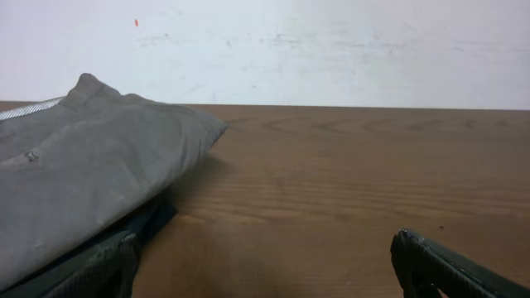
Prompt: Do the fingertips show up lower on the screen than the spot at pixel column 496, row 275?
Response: No.

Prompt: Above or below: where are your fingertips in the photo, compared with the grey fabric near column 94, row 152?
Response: In the photo, the fingertips are below the grey fabric near column 94, row 152.

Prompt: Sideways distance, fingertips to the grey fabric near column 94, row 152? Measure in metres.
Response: For the grey fabric near column 94, row 152: 0.155 m left.

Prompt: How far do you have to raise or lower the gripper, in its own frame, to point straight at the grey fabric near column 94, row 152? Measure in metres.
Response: Move the gripper 0.036 m down.

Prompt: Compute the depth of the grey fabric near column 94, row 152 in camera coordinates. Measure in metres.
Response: It's roughly 0.240 m from the lens.

